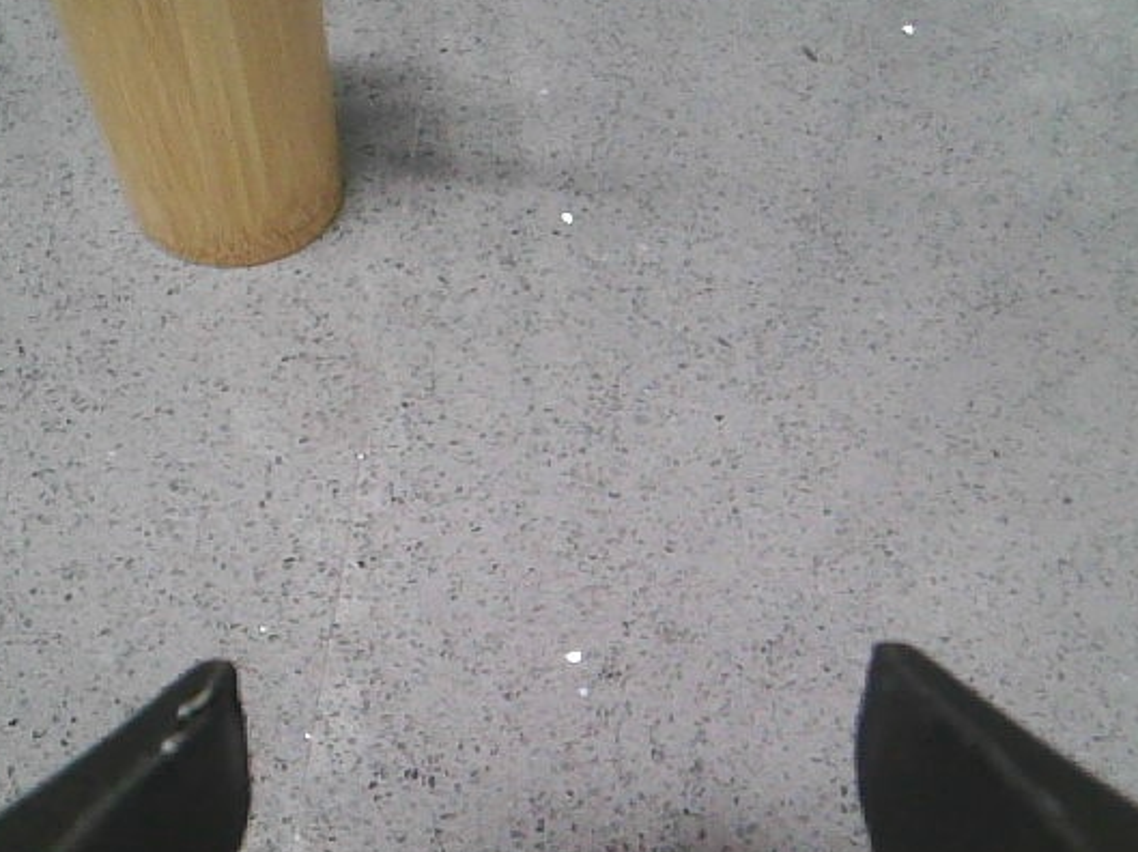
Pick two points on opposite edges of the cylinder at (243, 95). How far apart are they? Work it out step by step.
Actual size ≈ 7.1 cm
Endpoints: (96, 113), (329, 86)
Size in the image = √((329 - 96)² + (113 - 86)²) = 235 px
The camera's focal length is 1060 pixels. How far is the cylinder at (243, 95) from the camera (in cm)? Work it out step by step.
Distance from the camera = focal length × actual size / size in the image = 1060 × 7.1 / 235 = 32.0 cm
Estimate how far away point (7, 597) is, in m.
0.309
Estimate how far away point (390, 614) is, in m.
0.315
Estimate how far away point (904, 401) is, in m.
0.374
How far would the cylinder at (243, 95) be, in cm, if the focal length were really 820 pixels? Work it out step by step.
Distance from the camera = focal length × actual size / size in the image = 820 × 7.1 / 235 = 24.8 cm
